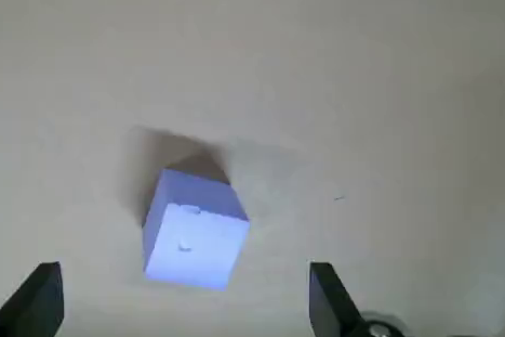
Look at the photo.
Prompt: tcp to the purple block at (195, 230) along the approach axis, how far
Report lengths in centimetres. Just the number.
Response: 12.2

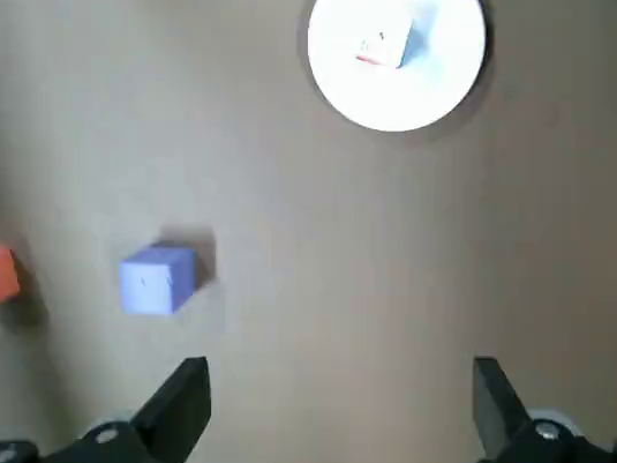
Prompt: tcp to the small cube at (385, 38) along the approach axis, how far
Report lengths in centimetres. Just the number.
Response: 30.5

